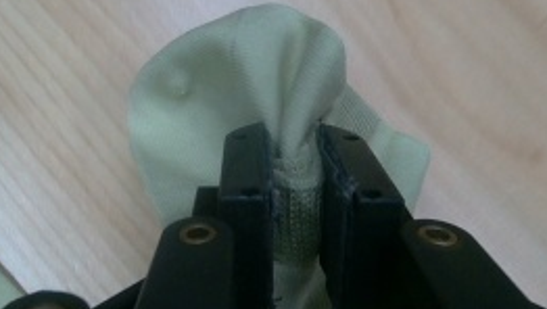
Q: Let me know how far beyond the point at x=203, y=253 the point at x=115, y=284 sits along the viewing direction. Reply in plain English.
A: 8.5 cm more distance.
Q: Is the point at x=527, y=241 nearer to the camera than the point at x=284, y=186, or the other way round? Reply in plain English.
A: Going with the point at x=284, y=186.
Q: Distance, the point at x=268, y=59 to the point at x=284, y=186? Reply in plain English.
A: Estimated: 2.9 cm.
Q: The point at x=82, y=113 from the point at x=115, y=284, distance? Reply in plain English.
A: Close to 6.2 cm.
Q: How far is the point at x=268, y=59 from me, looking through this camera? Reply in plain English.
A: Approximately 10.0 cm.
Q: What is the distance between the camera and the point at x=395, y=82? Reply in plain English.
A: Estimated at 18.8 cm.
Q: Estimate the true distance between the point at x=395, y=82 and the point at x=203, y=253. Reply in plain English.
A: The distance is about 14.2 cm.
